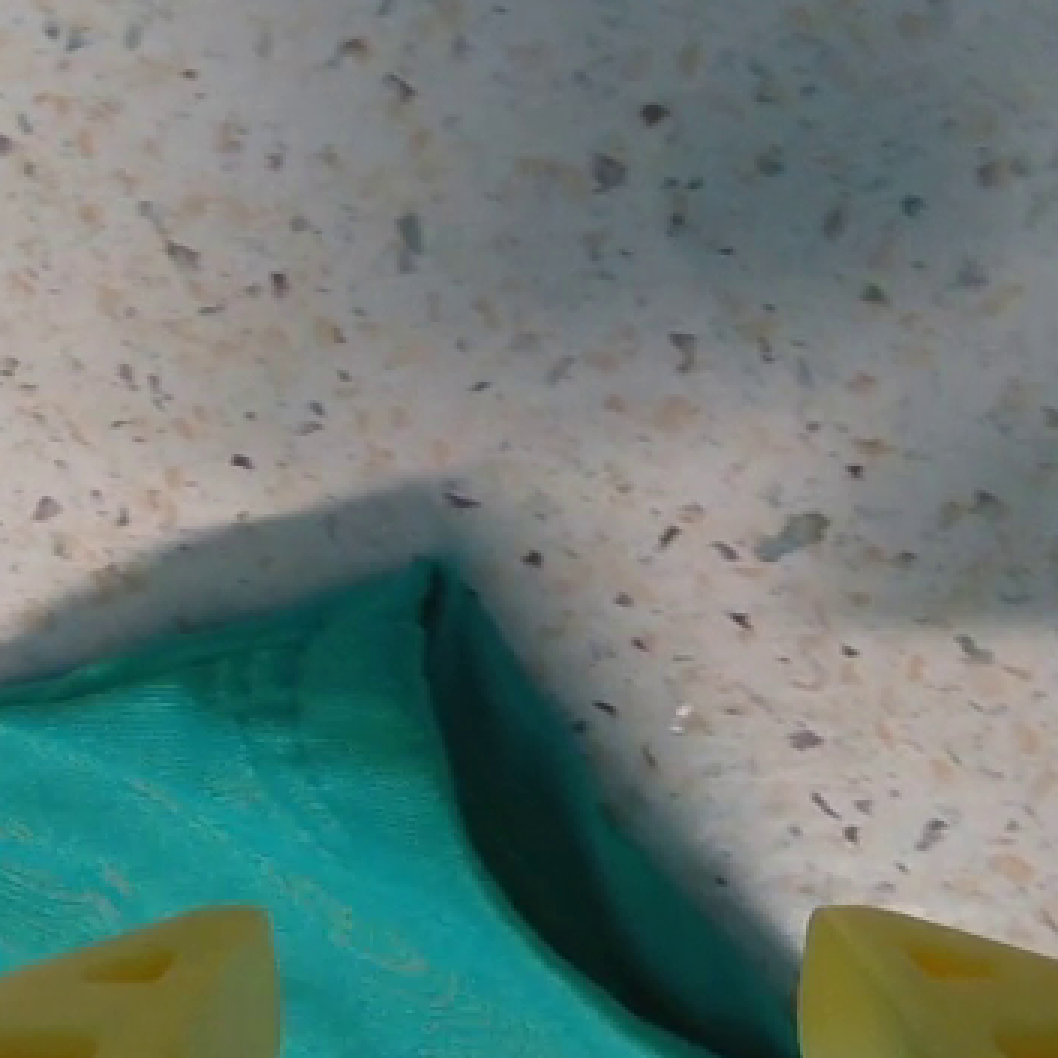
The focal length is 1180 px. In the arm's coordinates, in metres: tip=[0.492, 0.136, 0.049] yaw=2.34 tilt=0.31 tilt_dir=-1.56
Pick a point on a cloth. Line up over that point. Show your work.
Cloth: pixel (350, 767)
Where the gripper would land: (606, 778)
Gap right in the picture ~ -0.025 m
Gap up in the picture ~ 0.003 m
Picture right, in the arm's axes = (cos(yaw), sin(yaw)) = (cos(2.34), sin(2.34)) = (-0.696, 0.718)
Picture up, in the arm's axes = (-sin(yaw), cos(yaw)) = (-0.718, -0.696)
Move = gap right * picture right + gap up * picture up = -0.025 * (-0.696, 0.718) + 0.003 * (-0.718, -0.696) = (0.015, -0.020) m
Goal = tip + move = (0.492, 0.136) + (0.015, -0.020) = (0.507, 0.116) m
Distance to move = sqrt(0.015**2 + (-0.020)**2) = 0.025 m
Lined up already (within 0.02 m)? 0.025 >= 0.02, so no
